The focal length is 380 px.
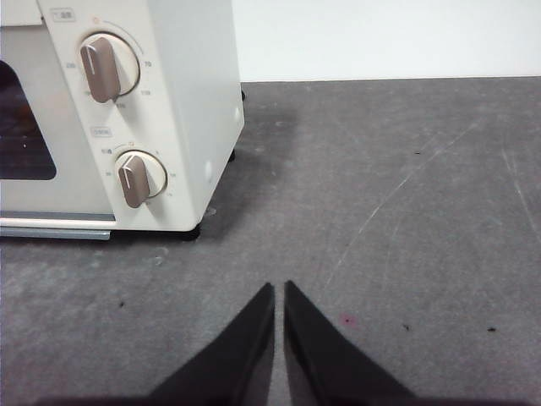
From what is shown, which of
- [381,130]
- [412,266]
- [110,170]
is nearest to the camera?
[110,170]

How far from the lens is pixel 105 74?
21.6 cm

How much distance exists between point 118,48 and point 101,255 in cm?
17.4

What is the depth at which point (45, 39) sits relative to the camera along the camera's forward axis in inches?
8.83

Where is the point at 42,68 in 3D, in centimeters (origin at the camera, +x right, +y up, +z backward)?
(-14.4, 8.2, -23.5)

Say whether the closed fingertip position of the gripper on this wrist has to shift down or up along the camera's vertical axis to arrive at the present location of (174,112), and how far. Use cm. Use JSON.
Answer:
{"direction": "up", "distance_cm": 8.7}

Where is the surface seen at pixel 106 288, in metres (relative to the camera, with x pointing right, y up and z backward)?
(-0.127, -0.065, -0.287)

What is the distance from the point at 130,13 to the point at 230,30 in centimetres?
16.8

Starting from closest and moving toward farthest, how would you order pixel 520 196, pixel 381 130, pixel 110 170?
pixel 110 170
pixel 520 196
pixel 381 130

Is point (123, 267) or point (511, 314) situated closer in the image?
point (511, 314)

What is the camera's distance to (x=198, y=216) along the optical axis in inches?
11.60

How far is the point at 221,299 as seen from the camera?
0.273 meters

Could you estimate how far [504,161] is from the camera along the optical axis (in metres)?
0.416

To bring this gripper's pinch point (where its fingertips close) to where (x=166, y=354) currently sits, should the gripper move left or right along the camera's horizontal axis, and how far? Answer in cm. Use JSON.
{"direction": "left", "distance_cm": 7.0}

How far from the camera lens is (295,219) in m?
0.349

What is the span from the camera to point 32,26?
0.723ft

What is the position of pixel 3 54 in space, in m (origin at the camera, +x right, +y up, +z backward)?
(-0.168, 0.090, -0.233)

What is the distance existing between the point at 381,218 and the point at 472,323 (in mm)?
120

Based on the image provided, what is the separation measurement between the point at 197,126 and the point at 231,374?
238 mm

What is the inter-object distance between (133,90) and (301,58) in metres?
0.482

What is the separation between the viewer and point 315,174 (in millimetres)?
413

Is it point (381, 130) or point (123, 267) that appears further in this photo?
point (381, 130)

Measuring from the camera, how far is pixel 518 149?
1.440 ft

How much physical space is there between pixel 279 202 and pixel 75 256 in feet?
0.602

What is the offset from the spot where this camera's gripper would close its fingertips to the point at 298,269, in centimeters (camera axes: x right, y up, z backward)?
(1.6, -2.3, -17.1)

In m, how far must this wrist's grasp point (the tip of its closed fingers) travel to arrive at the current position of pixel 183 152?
0.165

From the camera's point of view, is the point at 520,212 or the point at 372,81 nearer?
the point at 520,212
